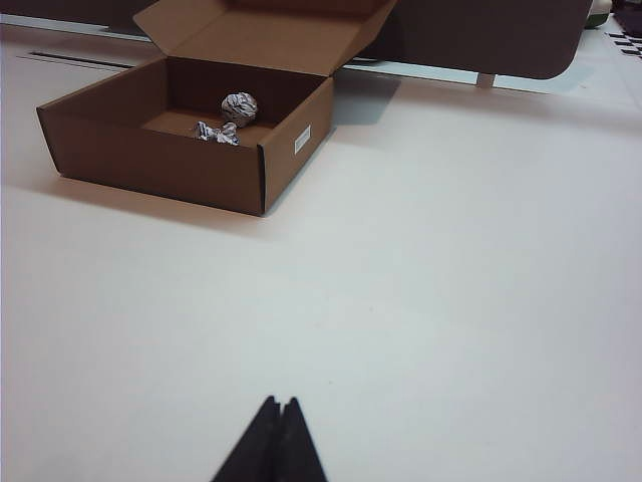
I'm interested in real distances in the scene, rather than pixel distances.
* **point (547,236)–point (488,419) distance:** 187 mm.
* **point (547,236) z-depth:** 365 mm.
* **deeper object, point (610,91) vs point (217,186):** Point (610,91).
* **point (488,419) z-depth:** 234 mm.
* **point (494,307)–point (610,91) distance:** 535 mm.
